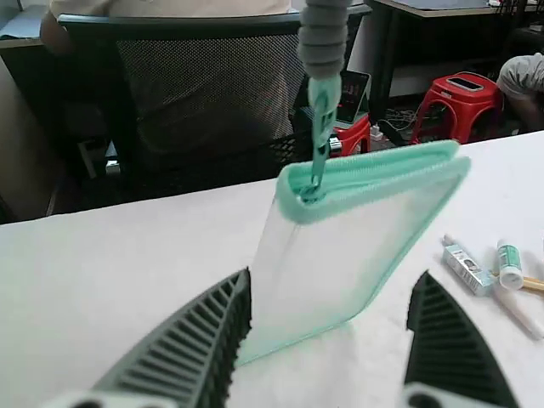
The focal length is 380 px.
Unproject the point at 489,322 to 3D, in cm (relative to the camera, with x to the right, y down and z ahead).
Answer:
(17.4, 9.4, 30.8)

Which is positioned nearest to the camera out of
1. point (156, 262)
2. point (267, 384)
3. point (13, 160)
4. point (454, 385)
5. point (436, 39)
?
point (454, 385)

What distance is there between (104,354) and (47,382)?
0.150ft

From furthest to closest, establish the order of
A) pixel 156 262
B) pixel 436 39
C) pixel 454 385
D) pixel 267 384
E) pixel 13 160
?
1. pixel 436 39
2. pixel 13 160
3. pixel 156 262
4. pixel 267 384
5. pixel 454 385

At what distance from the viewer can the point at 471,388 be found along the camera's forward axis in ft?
0.281

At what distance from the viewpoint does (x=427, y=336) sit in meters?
0.101

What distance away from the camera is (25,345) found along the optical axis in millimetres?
332

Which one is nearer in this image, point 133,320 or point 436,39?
point 133,320

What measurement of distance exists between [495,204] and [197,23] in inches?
19.95

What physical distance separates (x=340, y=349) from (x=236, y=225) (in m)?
0.185

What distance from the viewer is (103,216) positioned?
478 mm

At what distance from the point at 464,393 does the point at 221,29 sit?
25.66 inches

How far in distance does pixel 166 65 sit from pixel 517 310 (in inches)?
24.93

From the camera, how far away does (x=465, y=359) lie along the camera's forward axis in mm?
92

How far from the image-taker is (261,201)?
1.536ft

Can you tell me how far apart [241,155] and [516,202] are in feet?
1.804

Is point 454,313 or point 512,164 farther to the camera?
point 512,164

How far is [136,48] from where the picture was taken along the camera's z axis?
0.649 m

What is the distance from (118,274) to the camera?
38.9cm

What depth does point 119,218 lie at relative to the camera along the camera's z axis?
1.544ft

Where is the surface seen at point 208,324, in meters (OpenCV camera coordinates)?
(-0.016, 0.031, 0.102)

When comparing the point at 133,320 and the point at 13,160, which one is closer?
the point at 133,320

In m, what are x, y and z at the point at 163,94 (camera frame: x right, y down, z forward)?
(-0.202, -0.208, 0.725)
